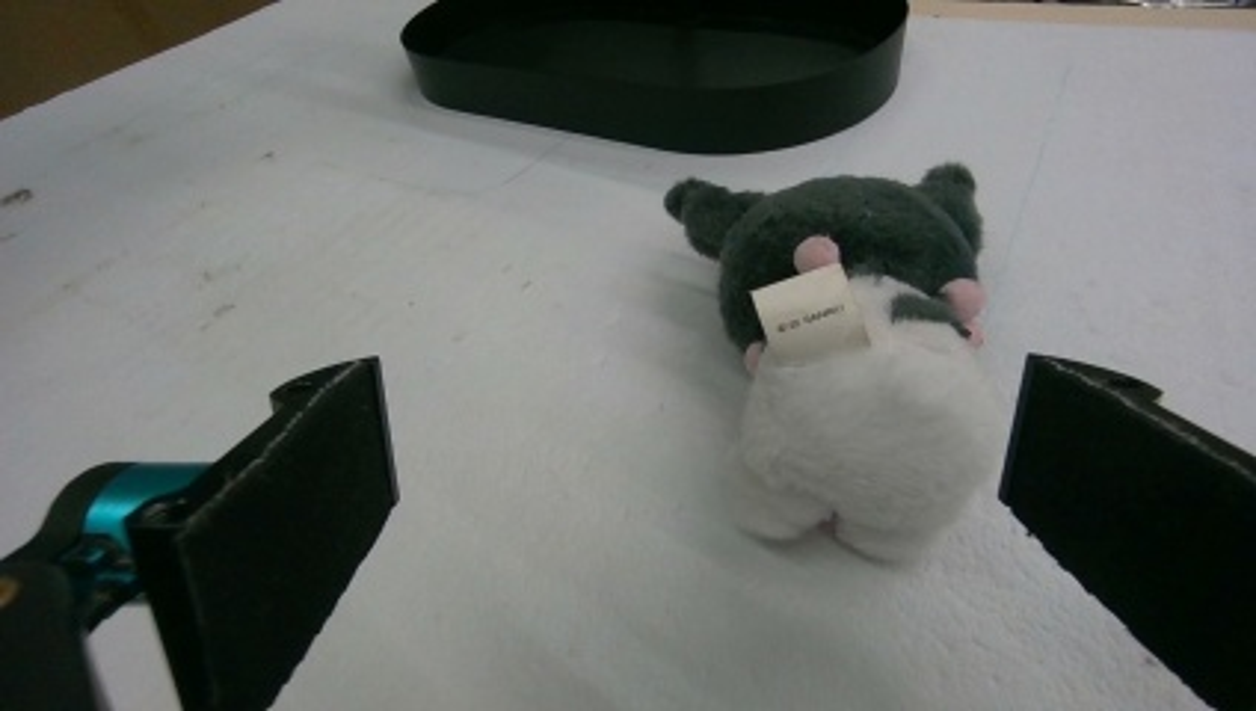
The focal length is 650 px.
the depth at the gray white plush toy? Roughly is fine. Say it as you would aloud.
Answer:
Eleven centimetres
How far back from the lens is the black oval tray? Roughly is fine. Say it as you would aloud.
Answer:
Thirty-five centimetres
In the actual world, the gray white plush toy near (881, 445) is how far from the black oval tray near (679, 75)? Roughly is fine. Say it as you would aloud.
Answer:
Twenty-nine centimetres
